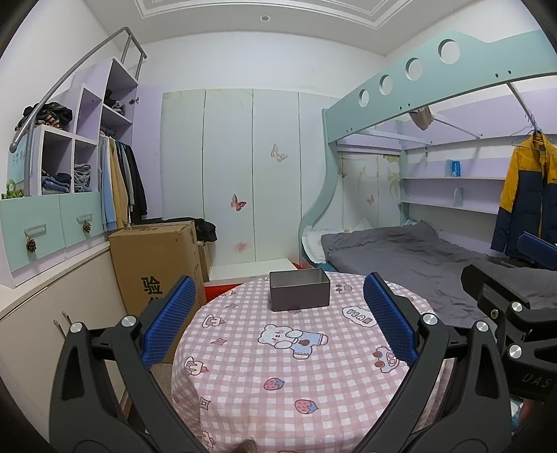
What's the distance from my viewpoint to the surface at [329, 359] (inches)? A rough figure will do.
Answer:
The surface at [329, 359] sits about 12 inches away.
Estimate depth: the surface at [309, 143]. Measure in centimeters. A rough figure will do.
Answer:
It's roughly 173 centimeters from the lens.
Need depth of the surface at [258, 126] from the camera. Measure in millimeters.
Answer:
Close to 1623 millimeters.
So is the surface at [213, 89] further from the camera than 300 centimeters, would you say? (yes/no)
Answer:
No.
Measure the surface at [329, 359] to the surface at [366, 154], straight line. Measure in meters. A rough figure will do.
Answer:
They're about 1.90 meters apart.
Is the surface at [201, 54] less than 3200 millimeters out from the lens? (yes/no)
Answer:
Yes.
